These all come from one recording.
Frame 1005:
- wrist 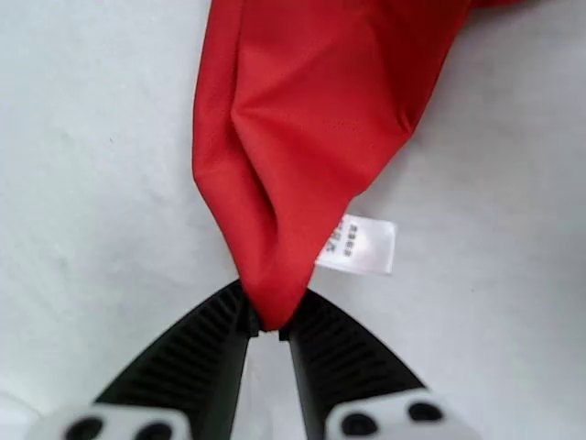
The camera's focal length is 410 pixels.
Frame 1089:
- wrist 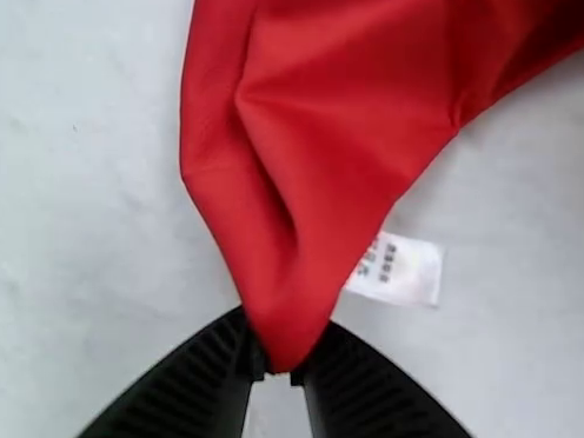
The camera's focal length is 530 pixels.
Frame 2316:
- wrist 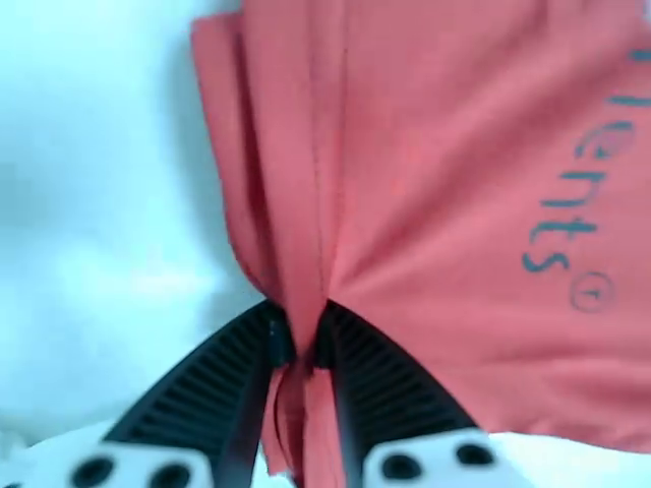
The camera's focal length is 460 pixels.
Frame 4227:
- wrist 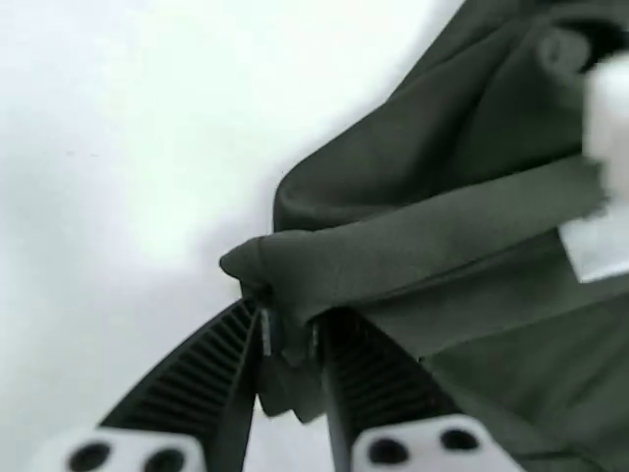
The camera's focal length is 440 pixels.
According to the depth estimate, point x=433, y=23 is 13.2 centimeters from the camera.
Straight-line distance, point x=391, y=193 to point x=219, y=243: 6.3 centimeters.
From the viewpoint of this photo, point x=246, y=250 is 13.5 centimeters away.
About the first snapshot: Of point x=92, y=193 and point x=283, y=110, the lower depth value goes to point x=283, y=110.
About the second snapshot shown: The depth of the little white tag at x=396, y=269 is 15.5 centimeters.
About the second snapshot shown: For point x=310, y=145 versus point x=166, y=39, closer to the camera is point x=310, y=145.
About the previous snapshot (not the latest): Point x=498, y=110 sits 12.7 centimeters from the camera.
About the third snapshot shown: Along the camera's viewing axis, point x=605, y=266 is 15.1 centimeters out.
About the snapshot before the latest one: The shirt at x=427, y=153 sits 12.9 centimeters from the camera.
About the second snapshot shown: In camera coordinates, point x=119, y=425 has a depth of 8.9 centimeters.
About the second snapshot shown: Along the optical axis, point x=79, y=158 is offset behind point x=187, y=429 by 10.2 centimeters.
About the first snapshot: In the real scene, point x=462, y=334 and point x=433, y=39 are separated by 9.9 centimeters, point to point.
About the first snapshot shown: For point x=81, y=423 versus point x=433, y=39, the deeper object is point x=433, y=39.
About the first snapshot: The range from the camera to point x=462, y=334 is 14.8 centimeters.
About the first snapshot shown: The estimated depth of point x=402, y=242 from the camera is 15.2 centimeters.
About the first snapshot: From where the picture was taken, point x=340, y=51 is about 13.3 centimeters away.
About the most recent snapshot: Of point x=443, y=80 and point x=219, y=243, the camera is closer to point x=443, y=80.
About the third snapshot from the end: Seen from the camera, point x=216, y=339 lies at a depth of 11.5 centimeters.
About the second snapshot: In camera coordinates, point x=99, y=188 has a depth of 18.8 centimeters.
